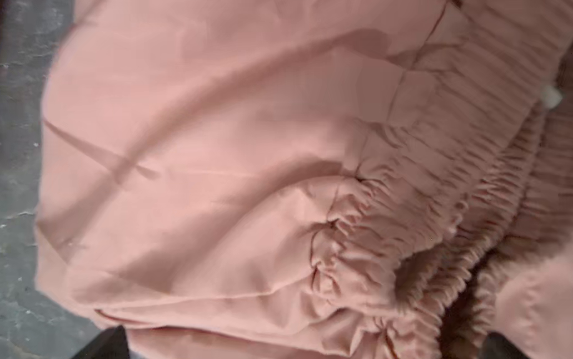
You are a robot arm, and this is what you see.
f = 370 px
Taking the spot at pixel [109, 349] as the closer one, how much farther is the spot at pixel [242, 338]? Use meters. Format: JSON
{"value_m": 0.088}
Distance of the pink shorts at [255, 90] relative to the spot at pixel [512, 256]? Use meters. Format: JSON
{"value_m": 0.113}
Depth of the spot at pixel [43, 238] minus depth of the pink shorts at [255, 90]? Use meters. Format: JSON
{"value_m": 0.061}
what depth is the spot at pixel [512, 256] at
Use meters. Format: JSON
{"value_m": 0.133}
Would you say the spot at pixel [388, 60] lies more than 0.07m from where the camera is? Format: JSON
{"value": true}
